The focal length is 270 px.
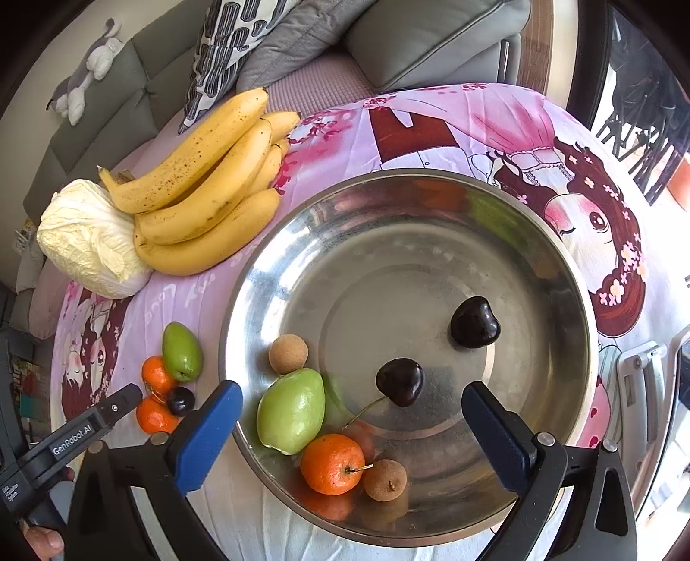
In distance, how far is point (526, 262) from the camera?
0.480 ft

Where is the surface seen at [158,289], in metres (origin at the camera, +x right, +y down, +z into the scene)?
(-0.215, -0.017, 0.241)

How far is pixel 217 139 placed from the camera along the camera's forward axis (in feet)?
0.555

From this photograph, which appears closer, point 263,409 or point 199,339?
point 263,409

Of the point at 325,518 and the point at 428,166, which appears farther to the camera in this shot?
the point at 428,166

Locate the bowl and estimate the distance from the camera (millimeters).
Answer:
(561, 268), 123 millimeters

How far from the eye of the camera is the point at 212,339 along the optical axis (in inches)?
8.07

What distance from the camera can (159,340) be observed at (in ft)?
0.722

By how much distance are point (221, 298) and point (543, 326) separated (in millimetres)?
253

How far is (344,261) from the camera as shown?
0.194m

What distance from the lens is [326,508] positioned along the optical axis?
120 mm

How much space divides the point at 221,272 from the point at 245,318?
8.4 cm

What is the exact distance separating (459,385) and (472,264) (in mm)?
82

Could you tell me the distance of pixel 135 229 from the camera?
0.211 m

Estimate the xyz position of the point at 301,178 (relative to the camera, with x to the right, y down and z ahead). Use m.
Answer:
(-0.049, -0.128, 0.244)

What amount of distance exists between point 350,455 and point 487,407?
83 millimetres

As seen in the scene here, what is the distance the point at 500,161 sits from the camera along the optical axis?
0.191 meters
